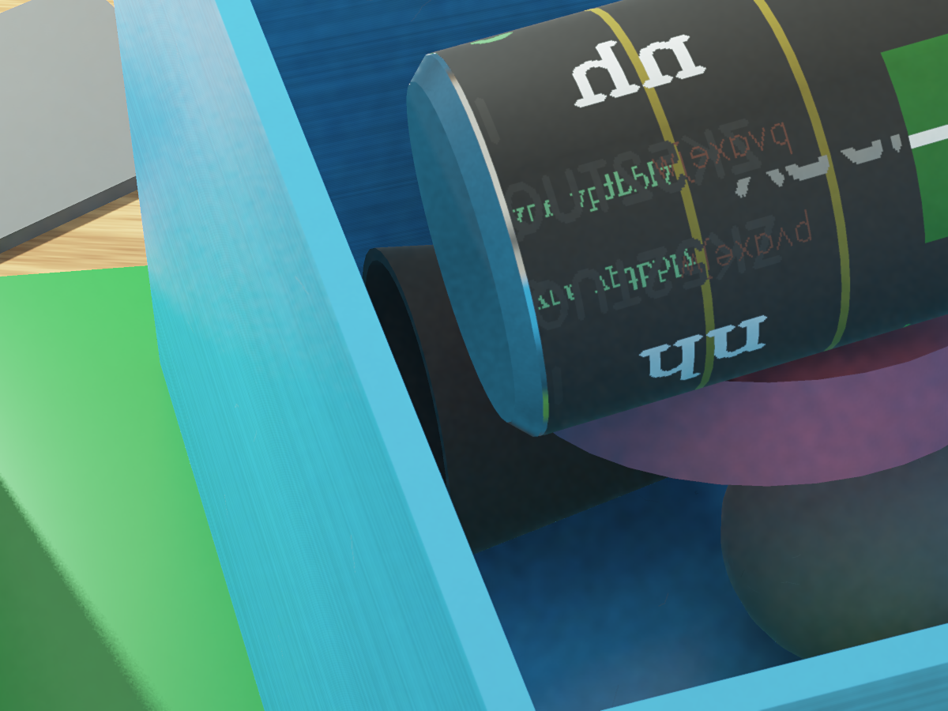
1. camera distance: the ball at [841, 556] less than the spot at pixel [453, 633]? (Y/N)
N
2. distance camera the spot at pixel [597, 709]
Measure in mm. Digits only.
545
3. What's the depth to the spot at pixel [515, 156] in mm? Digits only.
399
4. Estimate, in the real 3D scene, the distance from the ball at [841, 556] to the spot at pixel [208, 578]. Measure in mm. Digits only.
162
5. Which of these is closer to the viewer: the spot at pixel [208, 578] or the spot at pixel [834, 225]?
spot at pixel [834, 225]
